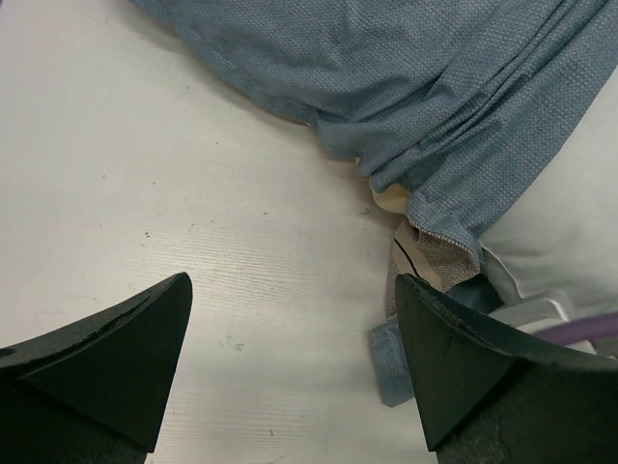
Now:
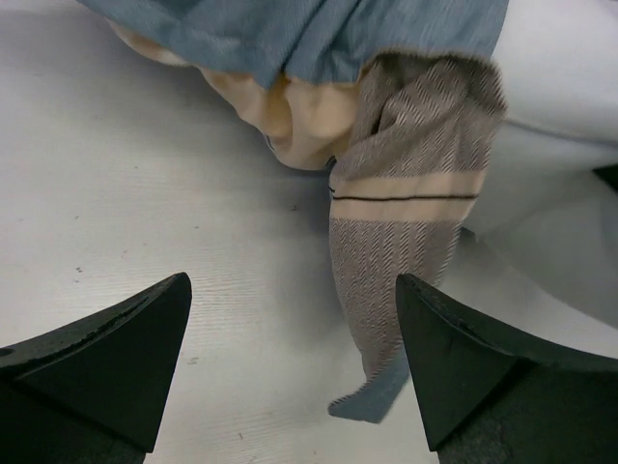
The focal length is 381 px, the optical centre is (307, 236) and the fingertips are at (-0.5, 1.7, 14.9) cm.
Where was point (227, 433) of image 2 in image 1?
[259, 427]
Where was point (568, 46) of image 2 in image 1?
out of view
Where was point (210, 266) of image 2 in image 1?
[271, 255]
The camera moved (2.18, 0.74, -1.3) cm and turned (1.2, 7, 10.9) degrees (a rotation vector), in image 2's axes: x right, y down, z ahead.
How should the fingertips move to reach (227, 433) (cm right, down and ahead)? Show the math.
Same point in image 1: (259, 427)
Lens distortion: small
Without the rotation = (259, 427) rotated by (-1.2, -7, -10.9) degrees = (249, 451)
Shift in x = 249 - 227 = 22 px
Pixels from centre = 249 - 307 = -58 px
Depth = (focal length * move right - pixels from centre * move ahead) / shift = (381 * 2.18 - (-58) * (-1.3)) / 22 = (830.58 - 75.4) / 22 = 755.18 / 22 = 34.3 cm
Right of the camera ~ -7.3 cm
Down from the camera ~ 17.9 cm
From the fingertips = (right, down, depth) - fingertips = (-7.3, 17.9, 34.3) - (-0.5, 1.7, 14.9) = (-6.8, 16.2, 19.4) cm
Between the fingers? no
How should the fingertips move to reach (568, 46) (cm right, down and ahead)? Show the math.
Same point in image 1: out of view, so can't triangulate
Depth by eye ~ 19.6 cm
Right of the camera ~ 13.6 cm
Down from the camera ~ -9.9 cm
From the fingertips = (right, down, depth) - fingertips = (13.6, -9.9, 19.6) - (-0.5, 1.7, 14.9) = (14.1, -11.6, 4.7) cm
Between the fingers? no
